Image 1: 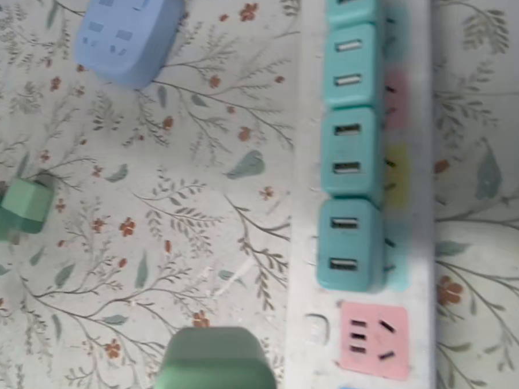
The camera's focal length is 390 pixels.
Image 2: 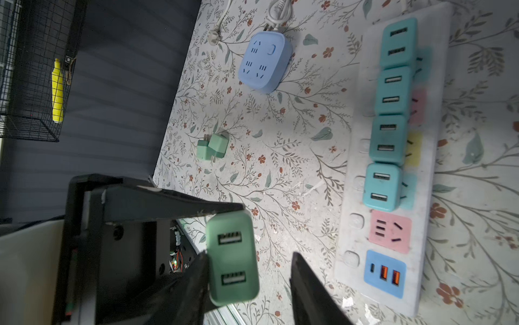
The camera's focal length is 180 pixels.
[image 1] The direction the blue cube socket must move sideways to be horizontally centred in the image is left.
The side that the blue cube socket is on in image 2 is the right.
